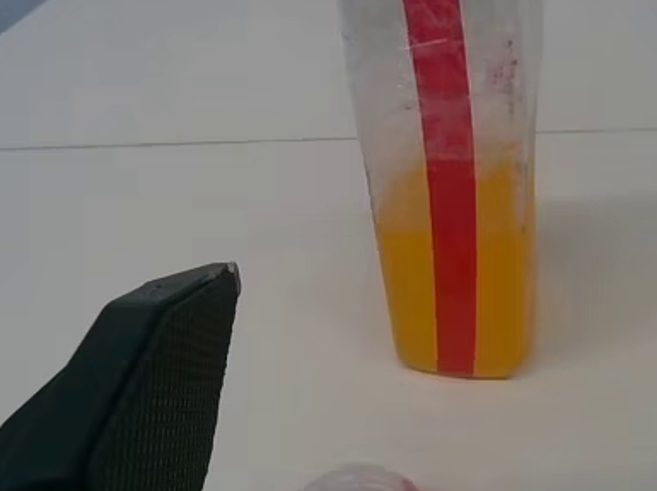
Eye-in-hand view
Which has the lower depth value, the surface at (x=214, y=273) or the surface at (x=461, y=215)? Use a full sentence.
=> Checking the surface at (x=214, y=273) against the surface at (x=461, y=215), the one with less depth is the surface at (x=214, y=273).
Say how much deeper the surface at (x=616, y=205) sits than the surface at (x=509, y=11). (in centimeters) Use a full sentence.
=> The depth of the surface at (x=616, y=205) exceeds that of the surface at (x=509, y=11) by 12.4 centimeters.
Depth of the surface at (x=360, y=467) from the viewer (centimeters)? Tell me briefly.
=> The surface at (x=360, y=467) is at a depth of 18.8 centimeters.
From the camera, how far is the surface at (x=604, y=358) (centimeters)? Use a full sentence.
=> The camera is separated from the surface at (x=604, y=358) by 20.4 centimeters.
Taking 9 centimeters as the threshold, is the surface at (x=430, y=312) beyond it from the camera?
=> Yes
